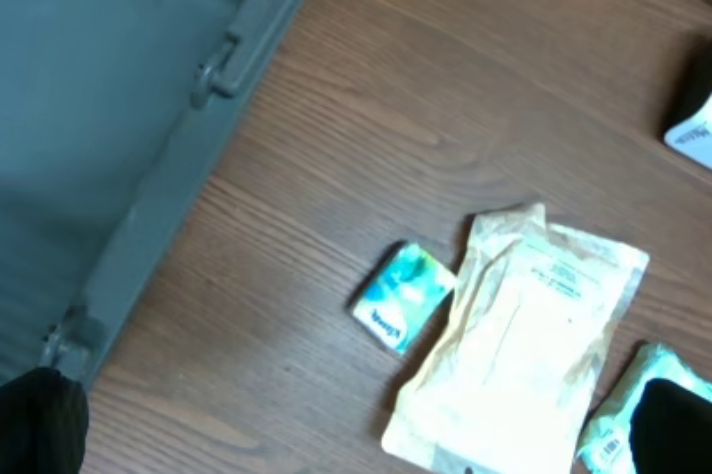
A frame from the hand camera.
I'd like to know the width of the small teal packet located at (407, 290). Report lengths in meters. I'd estimate 0.051 meters.
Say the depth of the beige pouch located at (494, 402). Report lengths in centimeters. The depth is 43.6 centimeters.
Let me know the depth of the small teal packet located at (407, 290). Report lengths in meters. Roughly 0.439 meters from the viewpoint.
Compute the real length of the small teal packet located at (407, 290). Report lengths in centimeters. Approximately 7.4 centimeters.
